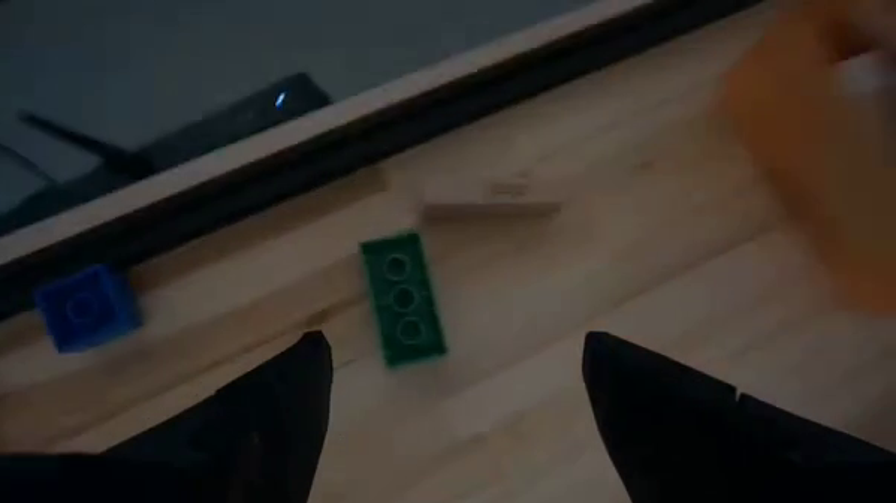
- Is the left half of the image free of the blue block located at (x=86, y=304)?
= no
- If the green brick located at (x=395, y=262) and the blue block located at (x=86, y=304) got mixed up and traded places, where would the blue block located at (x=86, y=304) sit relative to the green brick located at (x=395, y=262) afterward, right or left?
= right
